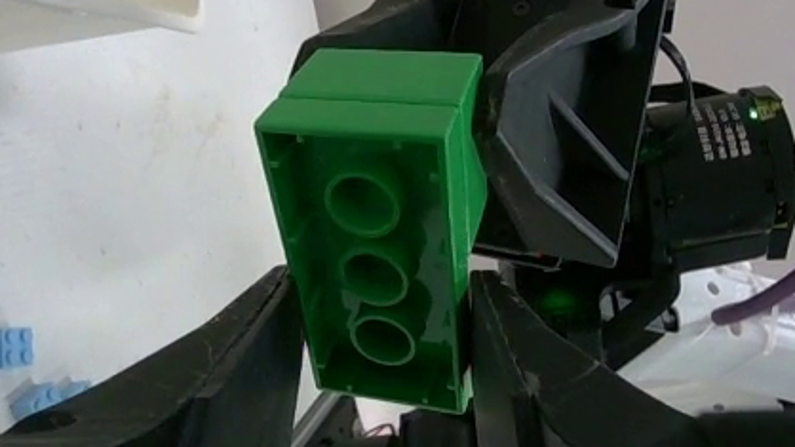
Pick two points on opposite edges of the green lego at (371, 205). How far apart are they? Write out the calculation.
Real size ~ 6.9 cm
Edge pixels: (371, 52), (371, 396)
Apparent size = 396 - 52 = 344 px
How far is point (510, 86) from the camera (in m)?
0.14
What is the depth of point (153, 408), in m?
0.08
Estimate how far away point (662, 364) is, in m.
0.36
